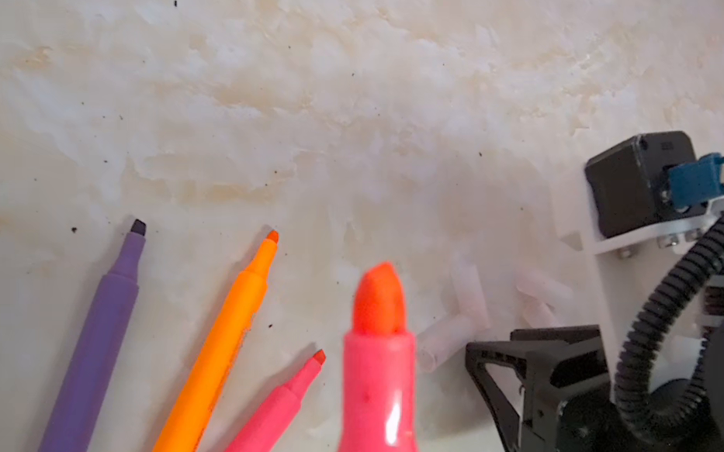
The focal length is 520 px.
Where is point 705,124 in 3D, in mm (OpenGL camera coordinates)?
(341, 92, -523)

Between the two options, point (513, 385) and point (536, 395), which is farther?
point (513, 385)

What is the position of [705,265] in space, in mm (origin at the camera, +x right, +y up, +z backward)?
(99, -11, -149)

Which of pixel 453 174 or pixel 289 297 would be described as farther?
pixel 453 174

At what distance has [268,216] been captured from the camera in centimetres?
26.4

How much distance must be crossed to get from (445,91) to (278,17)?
0.382 feet

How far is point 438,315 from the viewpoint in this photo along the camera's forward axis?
0.29 m

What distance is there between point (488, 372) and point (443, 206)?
9.9 cm

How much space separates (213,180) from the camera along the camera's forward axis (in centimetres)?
25.6

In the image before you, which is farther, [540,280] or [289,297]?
[540,280]

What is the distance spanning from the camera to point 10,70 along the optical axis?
9.05 inches

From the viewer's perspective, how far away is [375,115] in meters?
0.32

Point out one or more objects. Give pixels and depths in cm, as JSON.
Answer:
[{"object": "purple pen", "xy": [81, 399], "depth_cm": 19.1}]

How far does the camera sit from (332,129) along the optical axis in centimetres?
30.0

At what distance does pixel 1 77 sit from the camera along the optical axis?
22.7 centimetres

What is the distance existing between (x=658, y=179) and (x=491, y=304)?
14.3 centimetres

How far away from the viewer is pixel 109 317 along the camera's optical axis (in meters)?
0.20

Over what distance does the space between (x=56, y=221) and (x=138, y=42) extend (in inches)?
3.70
